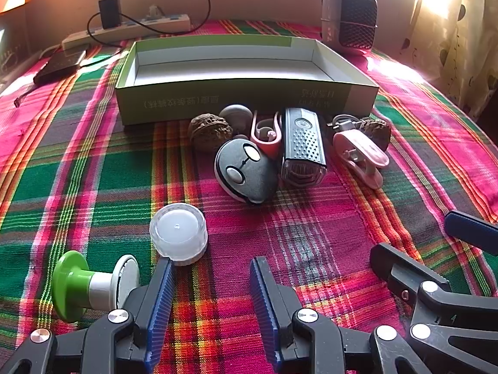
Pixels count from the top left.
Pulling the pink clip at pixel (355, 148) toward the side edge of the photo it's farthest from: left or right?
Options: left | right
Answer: left
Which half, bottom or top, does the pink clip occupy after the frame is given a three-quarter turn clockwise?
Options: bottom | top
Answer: top
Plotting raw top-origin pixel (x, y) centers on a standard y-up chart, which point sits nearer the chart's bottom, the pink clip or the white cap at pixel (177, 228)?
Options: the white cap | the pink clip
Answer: the pink clip
